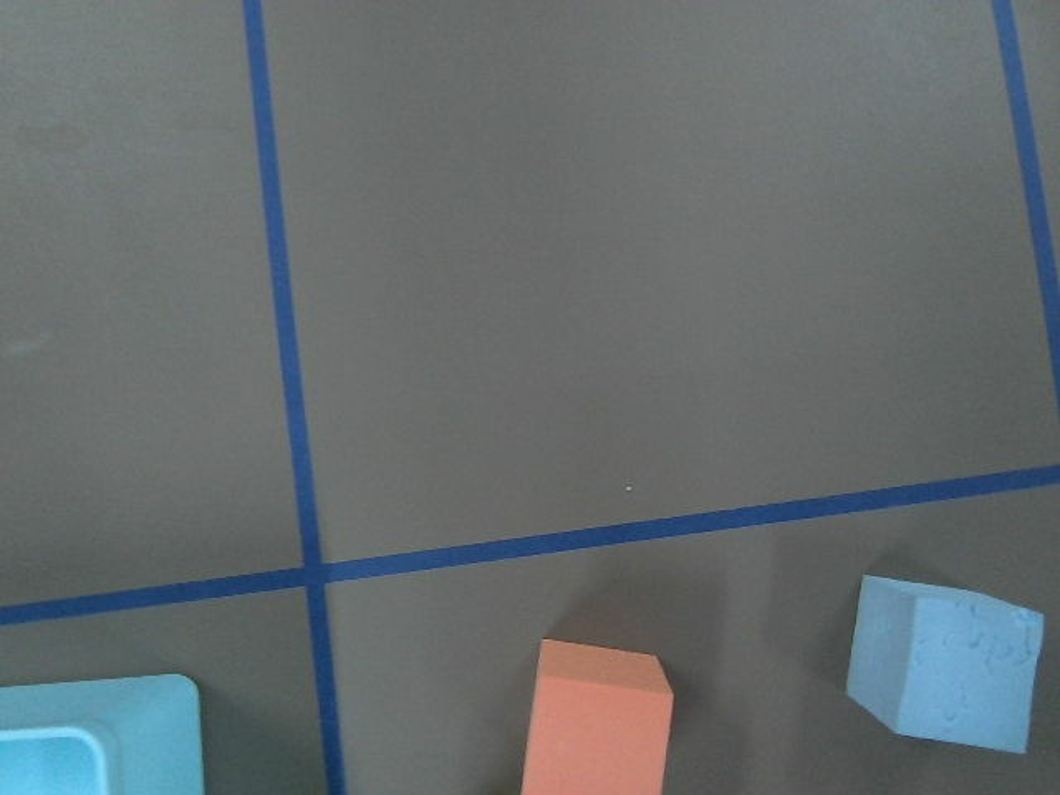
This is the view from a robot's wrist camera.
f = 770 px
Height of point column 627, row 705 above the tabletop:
2.7 inches.
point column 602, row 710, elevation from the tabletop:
2.6 inches.
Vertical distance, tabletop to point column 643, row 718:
2.7 inches.
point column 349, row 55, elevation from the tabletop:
0.0 inches.
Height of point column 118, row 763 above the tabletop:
4.5 inches.
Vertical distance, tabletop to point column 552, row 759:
2.6 inches.
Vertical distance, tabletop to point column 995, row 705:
2.5 inches.
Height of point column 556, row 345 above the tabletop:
0.0 inches.
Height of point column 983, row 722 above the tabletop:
2.5 inches.
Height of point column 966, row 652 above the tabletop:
2.4 inches.
